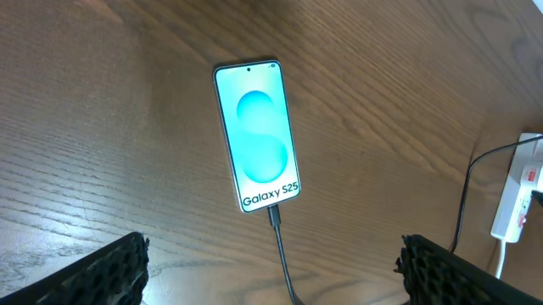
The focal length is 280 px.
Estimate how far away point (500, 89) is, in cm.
46.6
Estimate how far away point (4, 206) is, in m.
0.204
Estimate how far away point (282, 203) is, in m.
0.306
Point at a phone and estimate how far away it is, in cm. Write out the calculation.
Pixel: (249, 85)
Endpoints: (246, 63), (269, 205)
Size in the image = sqrt((269 - 246)**2 + (205 - 63)**2) = 144 px
Actual size ~ 14.5 cm
Distance = focal length * actual size / size in the image = 280 * 14.5 / 144 = 28.2 cm
